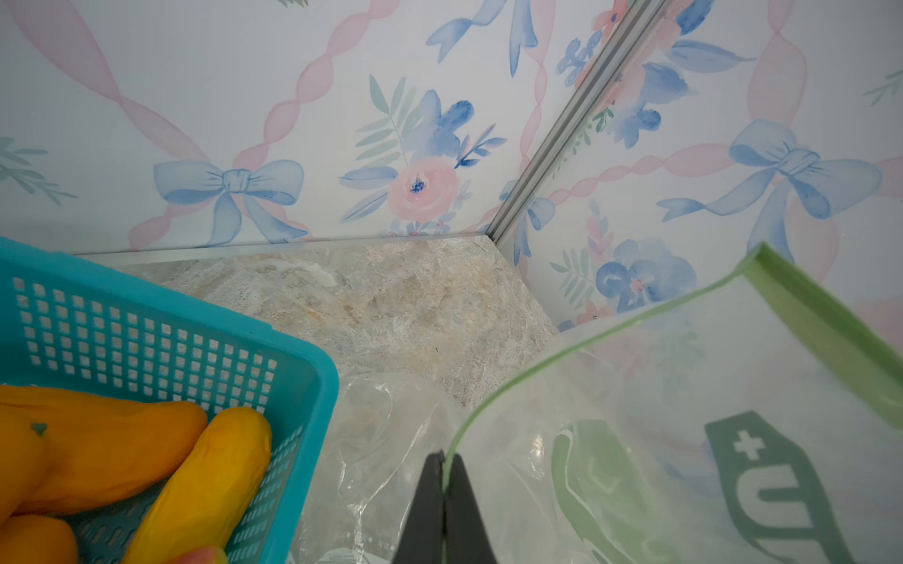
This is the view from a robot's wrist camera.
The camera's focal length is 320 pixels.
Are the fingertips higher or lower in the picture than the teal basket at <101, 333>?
The fingertips are lower in the picture.
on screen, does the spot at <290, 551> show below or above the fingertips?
In the picture, the spot at <290, 551> is below the fingertips.
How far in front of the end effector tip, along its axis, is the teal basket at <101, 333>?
0.126 m or so.
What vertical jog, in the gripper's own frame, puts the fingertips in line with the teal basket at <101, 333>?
It's 0.042 m down in the gripper's frame.
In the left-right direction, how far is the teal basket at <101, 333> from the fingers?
Looks like 0.246 m left.
